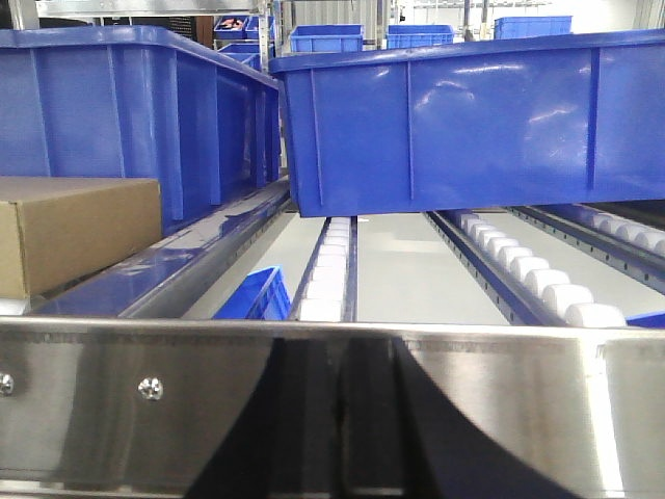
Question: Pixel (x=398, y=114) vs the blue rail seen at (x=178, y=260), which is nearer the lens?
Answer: blue rail seen at (x=178, y=260)

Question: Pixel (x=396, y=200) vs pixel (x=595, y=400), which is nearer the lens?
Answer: pixel (x=595, y=400)

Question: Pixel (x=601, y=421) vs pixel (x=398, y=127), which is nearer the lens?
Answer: pixel (x=601, y=421)

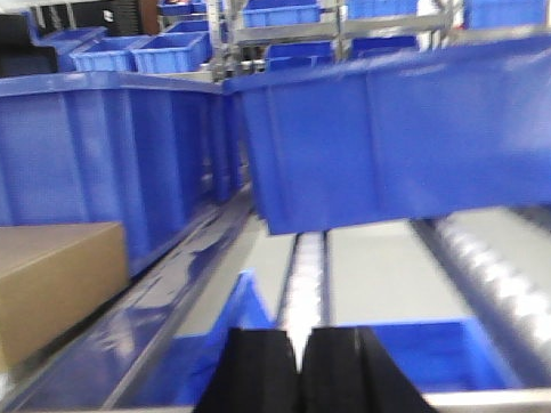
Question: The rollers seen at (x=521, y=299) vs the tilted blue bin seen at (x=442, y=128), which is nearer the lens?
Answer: rollers

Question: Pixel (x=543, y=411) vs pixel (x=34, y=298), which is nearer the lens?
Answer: pixel (x=543, y=411)

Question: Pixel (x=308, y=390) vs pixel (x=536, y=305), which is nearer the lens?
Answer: pixel (x=308, y=390)

